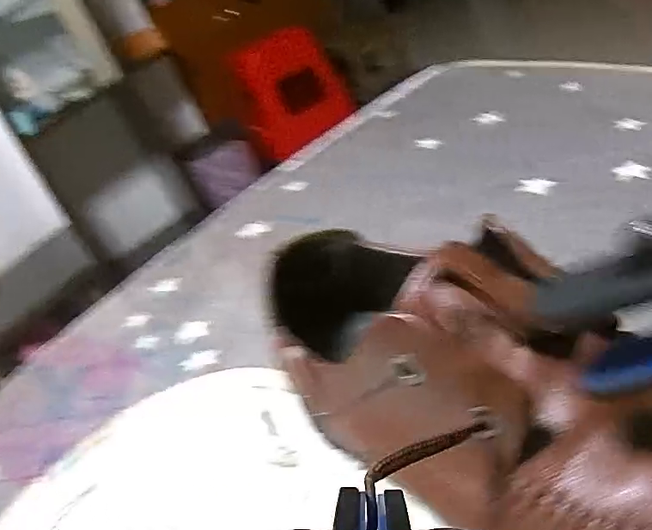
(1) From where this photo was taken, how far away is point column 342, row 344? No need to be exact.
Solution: about 0.31 meters
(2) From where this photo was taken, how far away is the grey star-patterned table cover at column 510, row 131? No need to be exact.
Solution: about 0.51 meters
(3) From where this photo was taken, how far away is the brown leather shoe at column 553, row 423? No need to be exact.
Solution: about 0.18 meters
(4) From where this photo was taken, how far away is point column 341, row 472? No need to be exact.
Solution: about 0.28 meters
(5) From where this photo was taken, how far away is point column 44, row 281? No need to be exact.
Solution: about 1.87 meters
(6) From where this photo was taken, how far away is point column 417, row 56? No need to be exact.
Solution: about 3.16 meters
